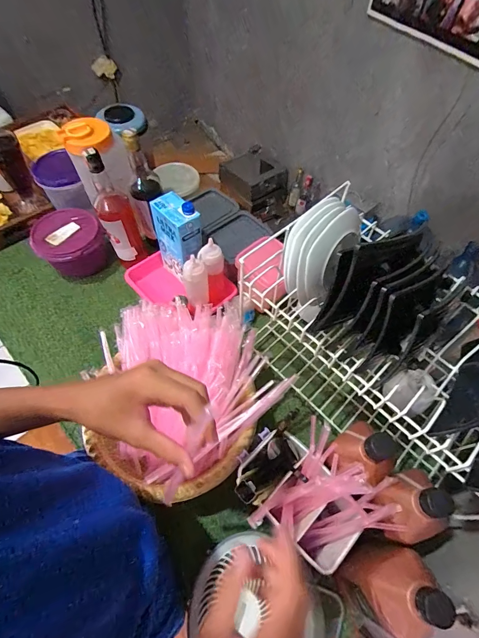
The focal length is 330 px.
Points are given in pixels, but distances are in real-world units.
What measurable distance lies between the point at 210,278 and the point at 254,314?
4.96 inches

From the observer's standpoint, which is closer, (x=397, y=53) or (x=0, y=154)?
(x=0, y=154)

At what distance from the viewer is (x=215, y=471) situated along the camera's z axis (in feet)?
1.589

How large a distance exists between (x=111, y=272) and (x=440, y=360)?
73.6 centimetres

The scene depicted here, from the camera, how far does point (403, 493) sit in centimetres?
38.8

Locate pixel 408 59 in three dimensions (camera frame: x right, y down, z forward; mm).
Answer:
(681, -1045, 1337)

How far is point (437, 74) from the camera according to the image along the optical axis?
1278mm

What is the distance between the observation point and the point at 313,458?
0.454 m

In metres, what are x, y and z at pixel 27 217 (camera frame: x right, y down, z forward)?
(-0.553, -0.264, 0.887)

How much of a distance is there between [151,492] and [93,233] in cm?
56.4

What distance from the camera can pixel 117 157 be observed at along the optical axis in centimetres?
68.7

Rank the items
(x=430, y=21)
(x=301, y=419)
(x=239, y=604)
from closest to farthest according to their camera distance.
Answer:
(x=239, y=604) → (x=301, y=419) → (x=430, y=21)

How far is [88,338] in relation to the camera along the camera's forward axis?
742mm

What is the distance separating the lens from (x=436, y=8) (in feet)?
3.781

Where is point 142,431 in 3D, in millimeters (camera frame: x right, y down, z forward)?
(-81, 94, 274)

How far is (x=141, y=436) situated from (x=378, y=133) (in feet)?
5.787

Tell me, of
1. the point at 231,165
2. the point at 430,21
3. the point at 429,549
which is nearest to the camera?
the point at 429,549

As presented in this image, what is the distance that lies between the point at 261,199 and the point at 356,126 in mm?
663

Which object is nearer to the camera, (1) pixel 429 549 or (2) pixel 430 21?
(1) pixel 429 549

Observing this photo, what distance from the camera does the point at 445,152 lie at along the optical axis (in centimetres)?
137.6

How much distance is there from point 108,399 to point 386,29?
5.836ft

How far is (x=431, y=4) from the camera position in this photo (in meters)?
1.155

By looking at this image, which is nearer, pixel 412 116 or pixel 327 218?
pixel 327 218
